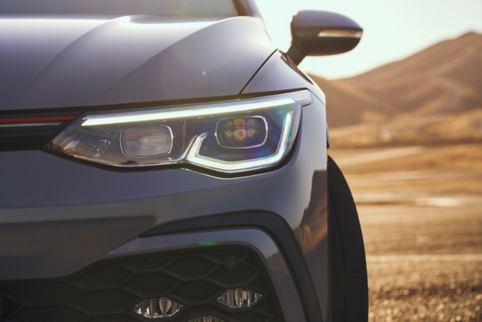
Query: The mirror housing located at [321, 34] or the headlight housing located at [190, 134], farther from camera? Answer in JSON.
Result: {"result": "mirror housing"}
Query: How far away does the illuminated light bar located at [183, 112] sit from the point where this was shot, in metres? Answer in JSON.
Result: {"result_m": 1.67}
